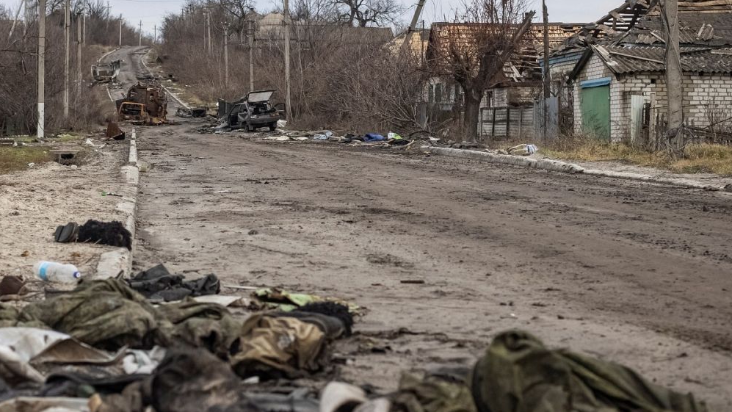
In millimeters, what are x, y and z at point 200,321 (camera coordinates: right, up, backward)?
(-932, -649, -5704)

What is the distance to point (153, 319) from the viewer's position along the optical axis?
225 inches

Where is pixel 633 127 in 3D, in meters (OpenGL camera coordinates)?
(8.06, 2.38, -31.80)

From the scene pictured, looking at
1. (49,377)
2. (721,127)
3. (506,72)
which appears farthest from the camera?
(506,72)

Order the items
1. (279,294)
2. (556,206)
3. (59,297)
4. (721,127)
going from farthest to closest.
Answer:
(721,127)
(556,206)
(279,294)
(59,297)

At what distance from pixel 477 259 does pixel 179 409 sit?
5.50 meters

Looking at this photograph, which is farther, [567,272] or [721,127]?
[721,127]

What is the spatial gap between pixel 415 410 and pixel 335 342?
2.17 m

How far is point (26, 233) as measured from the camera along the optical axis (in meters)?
10.3

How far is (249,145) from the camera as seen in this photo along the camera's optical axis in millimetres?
33221

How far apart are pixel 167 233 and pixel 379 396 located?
7798mm

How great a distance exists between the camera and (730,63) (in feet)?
109

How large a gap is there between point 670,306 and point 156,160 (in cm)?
1977

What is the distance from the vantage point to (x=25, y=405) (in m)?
4.45

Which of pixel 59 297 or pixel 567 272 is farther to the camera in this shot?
pixel 567 272

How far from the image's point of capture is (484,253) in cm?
985

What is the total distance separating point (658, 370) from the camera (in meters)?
5.46

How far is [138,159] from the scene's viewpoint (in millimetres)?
25195

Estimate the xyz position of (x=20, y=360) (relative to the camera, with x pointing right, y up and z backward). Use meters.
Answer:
(-1.69, -0.76, -4.90)

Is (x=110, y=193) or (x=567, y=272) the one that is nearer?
(x=567, y=272)

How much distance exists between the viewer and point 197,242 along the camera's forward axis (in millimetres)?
10826

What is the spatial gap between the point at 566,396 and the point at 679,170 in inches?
668

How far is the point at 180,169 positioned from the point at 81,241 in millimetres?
12400
